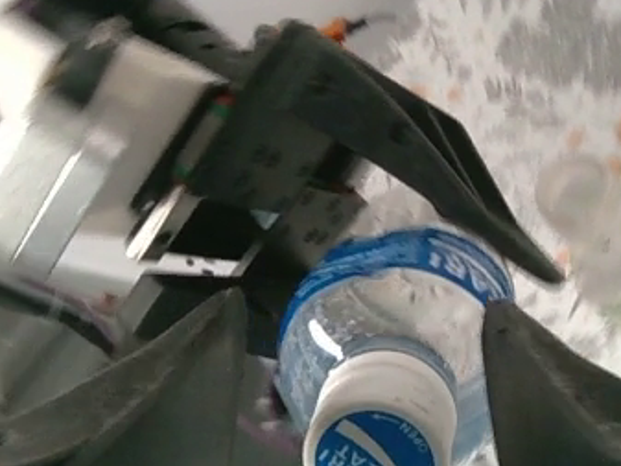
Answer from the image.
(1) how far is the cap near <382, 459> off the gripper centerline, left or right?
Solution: 0.4 cm to the right or so.
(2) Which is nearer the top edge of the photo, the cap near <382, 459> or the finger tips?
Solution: The finger tips are nearer the top of the photo than the cap near <382, 459>.
